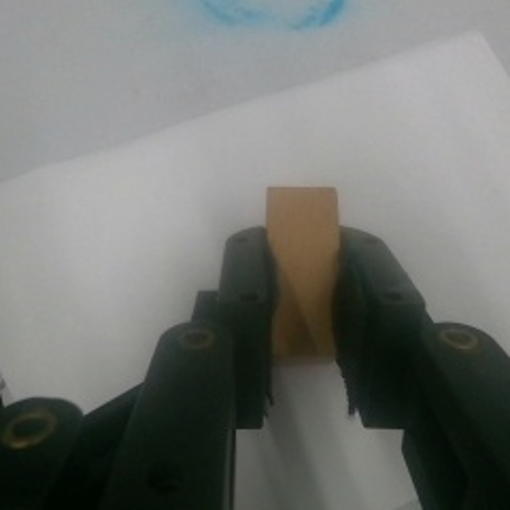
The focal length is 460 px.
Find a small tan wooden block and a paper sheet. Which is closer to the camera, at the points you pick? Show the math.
Small tan wooden block: pixel (302, 207), depth ≈ 9.6 cm
Paper sheet: pixel (411, 132), depth ≈ 13.1 cm
Compare the depths: 9.6 < 13.1
Answer: small tan wooden block
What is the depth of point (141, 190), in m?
0.123
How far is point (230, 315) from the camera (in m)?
0.076
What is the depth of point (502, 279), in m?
0.118
